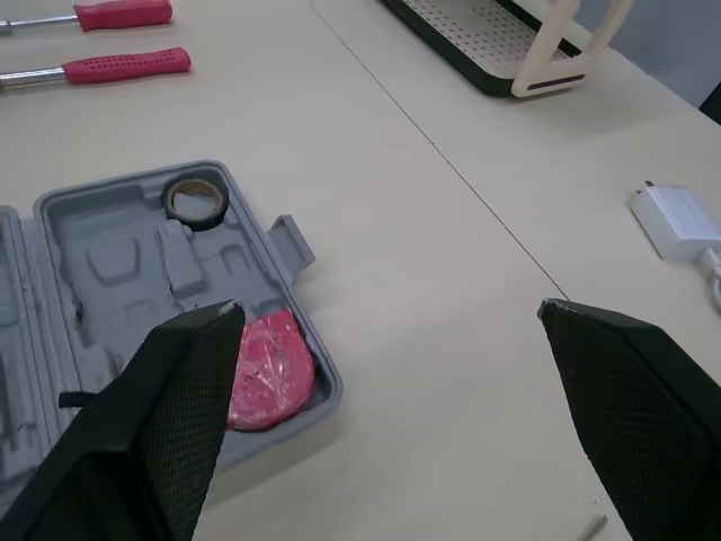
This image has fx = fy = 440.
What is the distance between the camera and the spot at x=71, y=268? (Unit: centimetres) 25.5 cm.
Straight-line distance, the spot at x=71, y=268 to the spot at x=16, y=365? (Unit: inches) 2.5 in.
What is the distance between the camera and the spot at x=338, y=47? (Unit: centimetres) 46.0 cm.
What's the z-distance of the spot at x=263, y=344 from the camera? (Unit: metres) 0.234 m.
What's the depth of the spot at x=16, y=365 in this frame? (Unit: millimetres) 212 mm.
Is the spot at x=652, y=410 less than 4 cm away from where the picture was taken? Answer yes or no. No.
